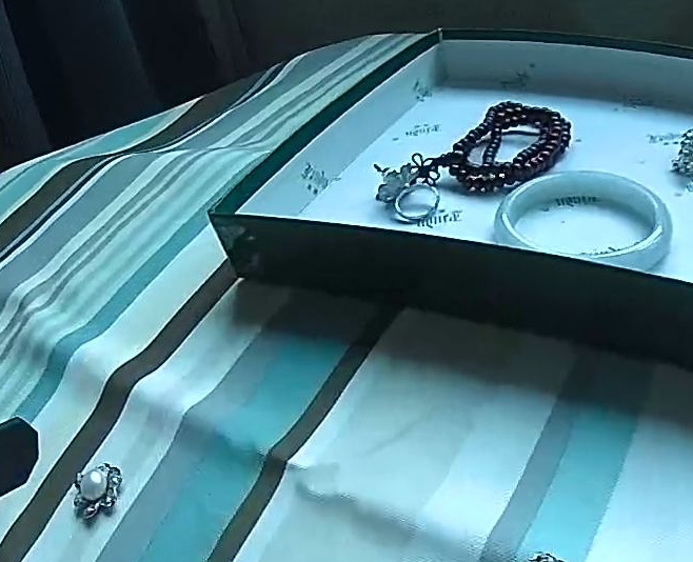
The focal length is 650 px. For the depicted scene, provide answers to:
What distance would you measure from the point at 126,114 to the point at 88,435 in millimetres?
685

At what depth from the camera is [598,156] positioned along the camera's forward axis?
28.4 centimetres

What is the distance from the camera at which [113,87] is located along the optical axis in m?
0.79

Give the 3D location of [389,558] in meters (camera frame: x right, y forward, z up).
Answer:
(0.009, 0.155, -0.071)

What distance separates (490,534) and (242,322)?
134mm

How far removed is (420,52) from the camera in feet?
1.20

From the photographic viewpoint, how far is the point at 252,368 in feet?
0.75

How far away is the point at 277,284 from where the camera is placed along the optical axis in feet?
0.86

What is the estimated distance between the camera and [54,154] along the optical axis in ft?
1.76

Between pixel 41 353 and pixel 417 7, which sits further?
pixel 417 7

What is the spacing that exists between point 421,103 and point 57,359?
23.6cm

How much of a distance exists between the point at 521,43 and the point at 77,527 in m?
0.33

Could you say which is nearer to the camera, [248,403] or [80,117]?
[248,403]

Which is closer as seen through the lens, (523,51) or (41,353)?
(41,353)

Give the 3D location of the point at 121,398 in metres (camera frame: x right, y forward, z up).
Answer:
(-0.087, 0.234, -0.039)

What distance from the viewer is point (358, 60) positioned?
516mm

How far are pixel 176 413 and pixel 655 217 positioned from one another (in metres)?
0.19

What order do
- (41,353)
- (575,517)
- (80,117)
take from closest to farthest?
(575,517) < (41,353) < (80,117)

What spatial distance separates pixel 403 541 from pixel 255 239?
132 mm

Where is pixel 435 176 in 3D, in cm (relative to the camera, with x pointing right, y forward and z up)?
(3.8, 28.9, 4.8)

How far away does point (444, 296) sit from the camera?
215 millimetres

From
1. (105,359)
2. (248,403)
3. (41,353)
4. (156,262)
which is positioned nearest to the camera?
(248,403)

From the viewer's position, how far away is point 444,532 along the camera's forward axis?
15.6 cm
